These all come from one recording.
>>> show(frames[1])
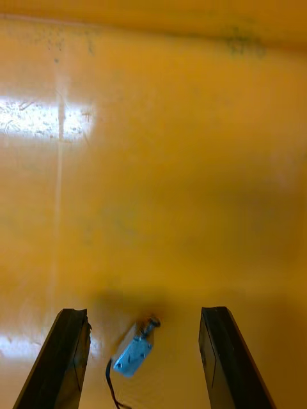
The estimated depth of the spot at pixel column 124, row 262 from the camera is 11.8 cm.
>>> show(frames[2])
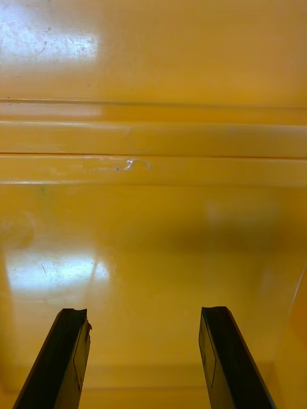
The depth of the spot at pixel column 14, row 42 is 15.0 cm.
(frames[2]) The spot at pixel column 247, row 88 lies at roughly 16.4 cm from the camera.
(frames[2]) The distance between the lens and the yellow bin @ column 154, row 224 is 19.9 cm.
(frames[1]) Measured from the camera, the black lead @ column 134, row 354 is 11.7 cm away.
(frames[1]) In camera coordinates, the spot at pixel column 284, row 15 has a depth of 10.2 cm.
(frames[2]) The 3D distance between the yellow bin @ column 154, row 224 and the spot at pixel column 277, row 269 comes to 12.0 cm.
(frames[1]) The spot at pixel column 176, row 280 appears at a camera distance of 12.0 cm.
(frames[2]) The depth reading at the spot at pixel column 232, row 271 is 22.1 cm.
